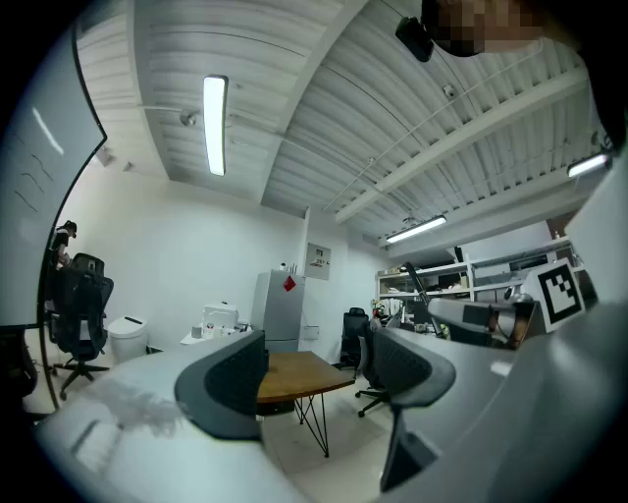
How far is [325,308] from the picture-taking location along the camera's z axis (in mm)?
2260

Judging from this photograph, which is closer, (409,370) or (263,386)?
(409,370)

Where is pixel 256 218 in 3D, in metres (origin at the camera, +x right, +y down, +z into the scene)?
(-0.984, -0.576, 2.309)

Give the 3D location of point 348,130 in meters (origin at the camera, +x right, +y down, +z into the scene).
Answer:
(0.339, -1.284, 1.260)

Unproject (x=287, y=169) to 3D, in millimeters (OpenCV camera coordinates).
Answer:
(-393, -1171, 1880)

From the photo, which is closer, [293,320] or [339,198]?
[293,320]

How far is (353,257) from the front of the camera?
3055 millimetres

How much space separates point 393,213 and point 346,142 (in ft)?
5.38

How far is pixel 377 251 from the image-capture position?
3.47m

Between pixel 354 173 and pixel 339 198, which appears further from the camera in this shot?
pixel 339 198

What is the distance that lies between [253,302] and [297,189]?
1832mm

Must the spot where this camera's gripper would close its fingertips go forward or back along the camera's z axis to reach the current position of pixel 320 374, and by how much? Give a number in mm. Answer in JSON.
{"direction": "forward", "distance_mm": 626}

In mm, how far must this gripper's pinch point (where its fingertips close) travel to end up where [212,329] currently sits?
1274

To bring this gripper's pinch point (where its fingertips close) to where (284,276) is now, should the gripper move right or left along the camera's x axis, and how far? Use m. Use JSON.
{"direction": "left", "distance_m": 0.392}

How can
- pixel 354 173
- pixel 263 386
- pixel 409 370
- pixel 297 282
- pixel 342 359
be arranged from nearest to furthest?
pixel 409 370, pixel 263 386, pixel 354 173, pixel 297 282, pixel 342 359

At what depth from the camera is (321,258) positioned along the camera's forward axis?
8.020 ft

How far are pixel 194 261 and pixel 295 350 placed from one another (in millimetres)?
1816

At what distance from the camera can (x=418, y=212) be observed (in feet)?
7.70

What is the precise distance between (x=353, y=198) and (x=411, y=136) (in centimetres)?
127.2

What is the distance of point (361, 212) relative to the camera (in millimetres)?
2655

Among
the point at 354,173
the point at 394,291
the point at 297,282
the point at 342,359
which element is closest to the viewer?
the point at 354,173

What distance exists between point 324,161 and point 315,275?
1.65 metres

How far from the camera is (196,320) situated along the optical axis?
1576mm

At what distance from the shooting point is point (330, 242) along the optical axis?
2609 mm

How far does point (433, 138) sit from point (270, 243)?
2.58 meters

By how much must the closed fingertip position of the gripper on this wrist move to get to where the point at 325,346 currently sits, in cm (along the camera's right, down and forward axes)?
(13.4, 141.0, 199.3)

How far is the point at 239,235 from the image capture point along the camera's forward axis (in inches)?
83.57
